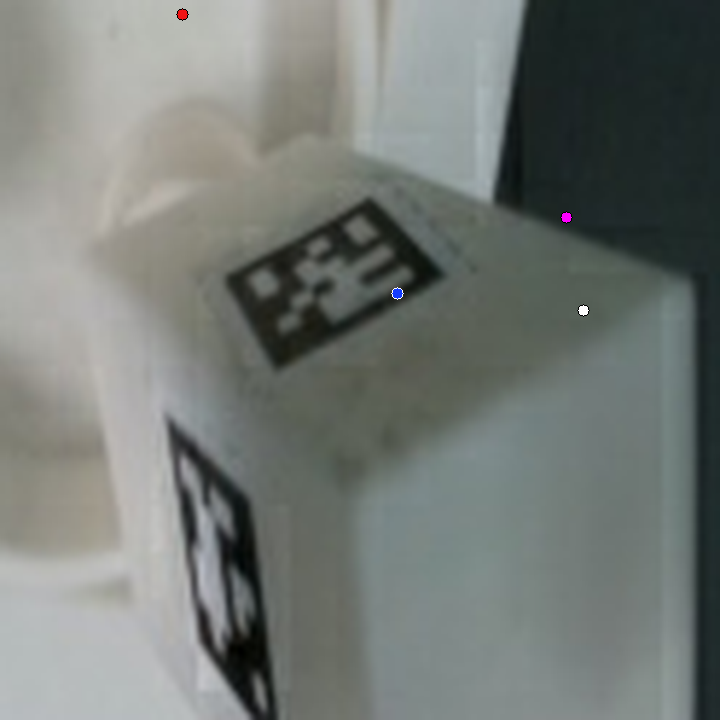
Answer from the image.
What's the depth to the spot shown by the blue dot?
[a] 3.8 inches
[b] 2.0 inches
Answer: a
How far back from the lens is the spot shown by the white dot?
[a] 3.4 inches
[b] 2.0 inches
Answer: a
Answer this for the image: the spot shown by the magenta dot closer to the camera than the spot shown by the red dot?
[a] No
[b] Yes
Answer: a
